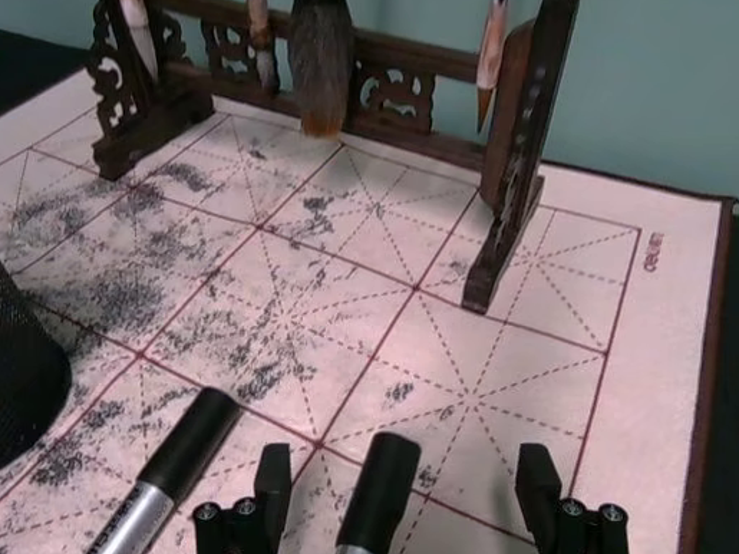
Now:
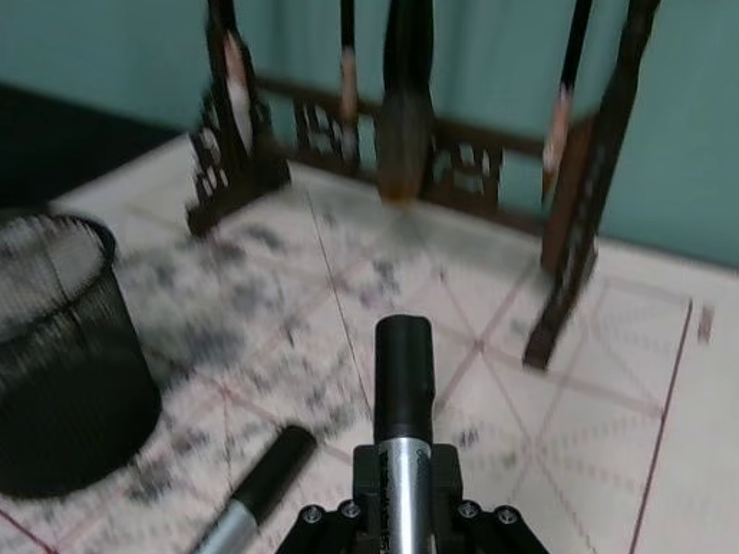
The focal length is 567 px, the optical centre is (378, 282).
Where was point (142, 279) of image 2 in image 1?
[47, 231]
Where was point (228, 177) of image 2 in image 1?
[138, 107]
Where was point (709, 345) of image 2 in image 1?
[656, 276]
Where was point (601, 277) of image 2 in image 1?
[547, 206]
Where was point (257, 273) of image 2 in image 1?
[176, 218]
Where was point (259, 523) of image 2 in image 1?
[176, 501]
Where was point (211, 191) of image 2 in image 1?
[117, 124]
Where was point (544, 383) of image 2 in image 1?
[483, 328]
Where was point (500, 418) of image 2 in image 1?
[436, 368]
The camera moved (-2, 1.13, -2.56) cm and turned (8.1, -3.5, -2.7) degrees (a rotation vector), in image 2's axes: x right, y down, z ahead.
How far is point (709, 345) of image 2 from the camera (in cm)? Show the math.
Same point in image 1: (656, 276)
Lens distortion: small
Without the rotation = (656, 276) rotated by (-8.1, 3.5, 2.7) degrees = (702, 372)
Disparity in y = 372 - 345 = 27 px
Pixels from centre = 372 - 282 = 90 px
Depth = (focal length * move down - pixels from centre * move ahead) / disparity = (567 * 1.13 - 90 * (-2.56)) / 27 = (640.71 - (-230.4)) / 27 = 871.11 / 27 = 32.3 cm
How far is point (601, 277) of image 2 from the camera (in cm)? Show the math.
Same point in image 1: (547, 206)
Lens distortion: small
Without the rotation = (547, 206) rotated by (-8.1, 3.5, 2.7) degrees = (586, 295)
Disparity in y = 295 - 277 = 18 px
Pixels from centre = 295 - 282 = 13 px
Depth = (focal length * move down - pixels from centre * move ahead) / disparity = (567 * 1.13 - 13 * (-2.56)) / 18 = (640.71 - (-33.28)) / 18 = 673.99 / 18 = 37.4 cm
